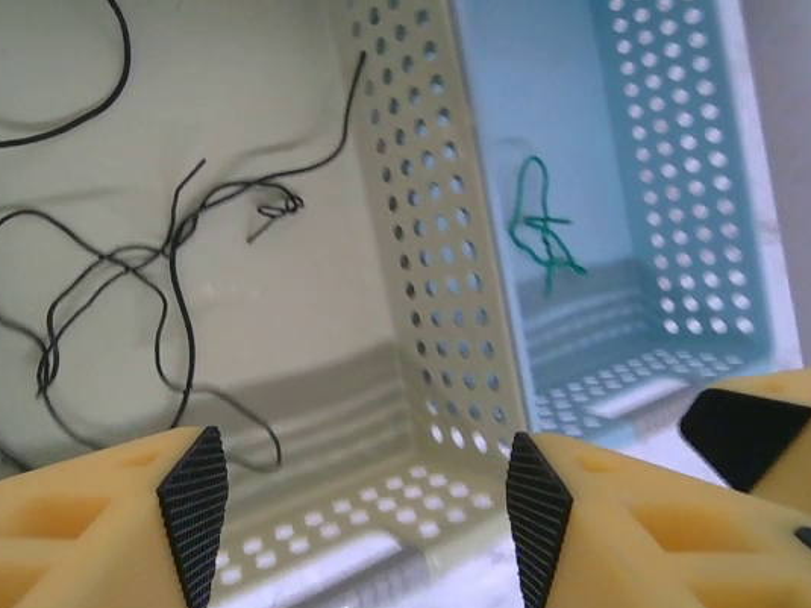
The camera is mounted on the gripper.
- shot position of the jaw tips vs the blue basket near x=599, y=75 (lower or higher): lower
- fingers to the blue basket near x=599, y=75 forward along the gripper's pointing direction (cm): 36.4
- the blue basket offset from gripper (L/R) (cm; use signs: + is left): -15.8
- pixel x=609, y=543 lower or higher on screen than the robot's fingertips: lower
